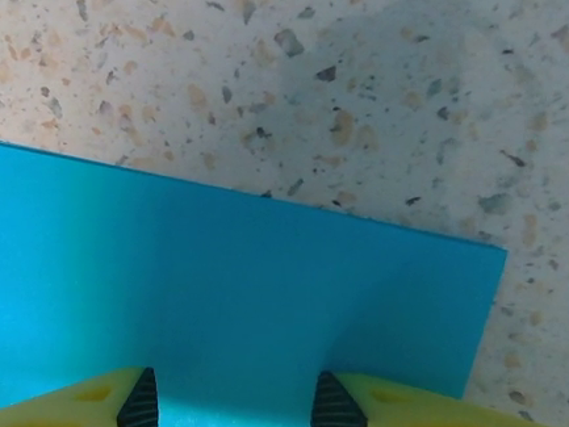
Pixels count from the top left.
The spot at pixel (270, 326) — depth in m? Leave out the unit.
0.091

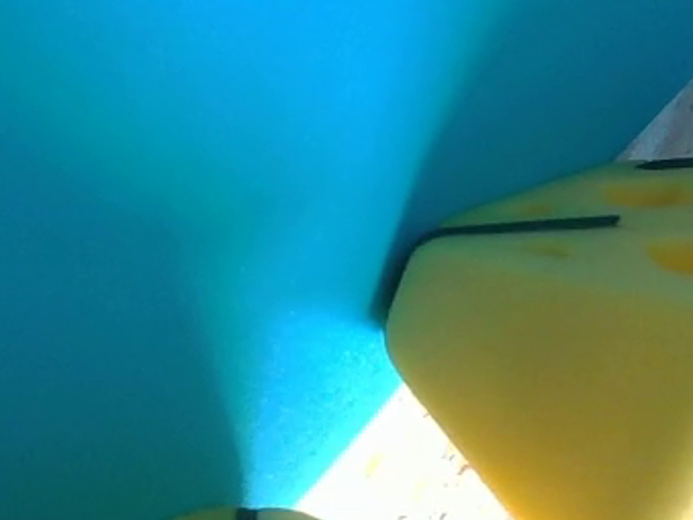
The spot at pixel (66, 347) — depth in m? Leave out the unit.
0.063

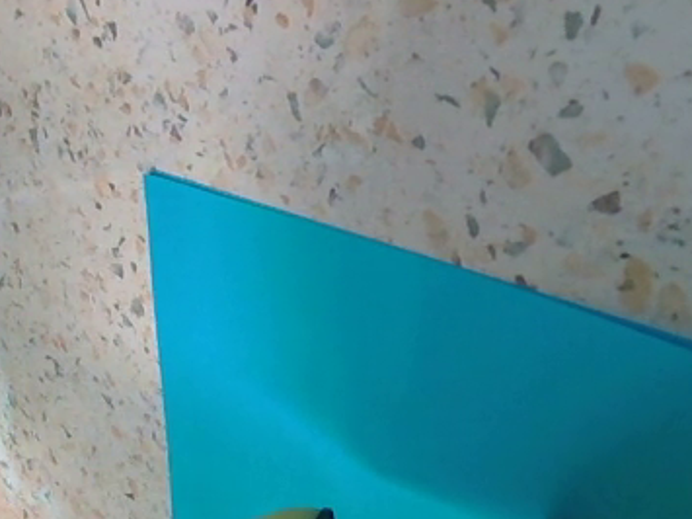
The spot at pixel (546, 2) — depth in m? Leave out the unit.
0.071

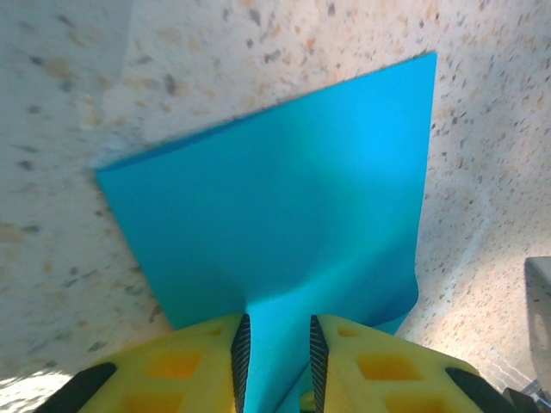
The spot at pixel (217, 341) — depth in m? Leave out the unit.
0.072

